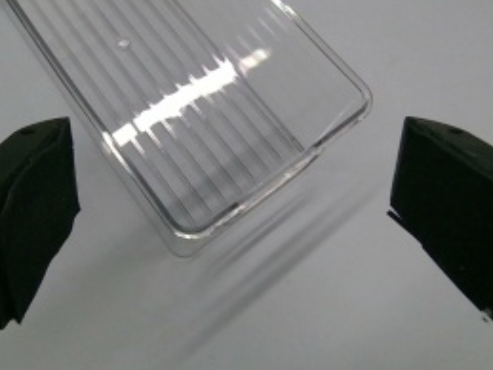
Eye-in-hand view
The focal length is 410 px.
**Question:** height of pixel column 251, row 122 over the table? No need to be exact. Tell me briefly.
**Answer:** Its height is 0 mm.

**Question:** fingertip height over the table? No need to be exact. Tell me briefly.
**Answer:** The drop is 110 mm.

